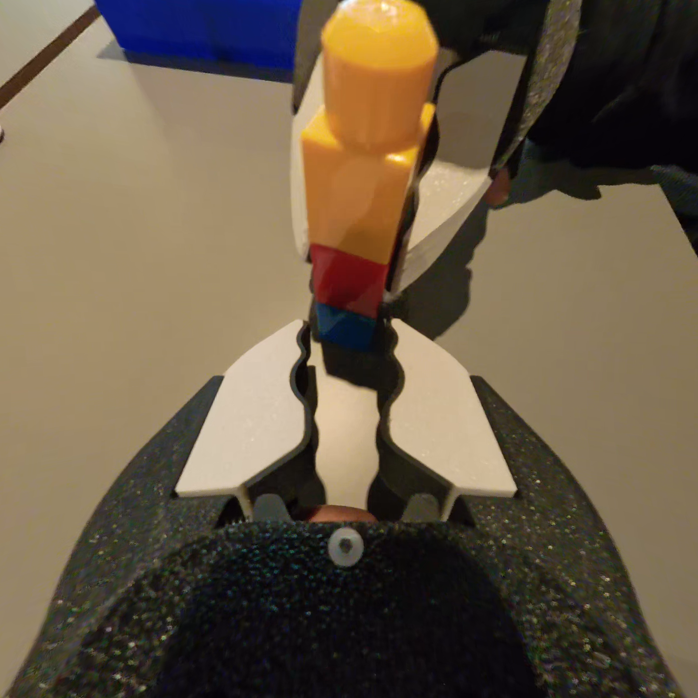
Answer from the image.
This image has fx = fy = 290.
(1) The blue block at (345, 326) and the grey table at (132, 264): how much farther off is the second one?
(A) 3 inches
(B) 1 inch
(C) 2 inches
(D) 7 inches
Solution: (C)
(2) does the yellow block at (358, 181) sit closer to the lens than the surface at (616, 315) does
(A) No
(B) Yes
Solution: (B)
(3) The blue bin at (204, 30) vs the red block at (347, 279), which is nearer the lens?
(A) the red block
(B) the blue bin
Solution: (A)
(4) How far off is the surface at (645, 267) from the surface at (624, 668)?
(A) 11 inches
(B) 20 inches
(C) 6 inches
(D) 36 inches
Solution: (A)
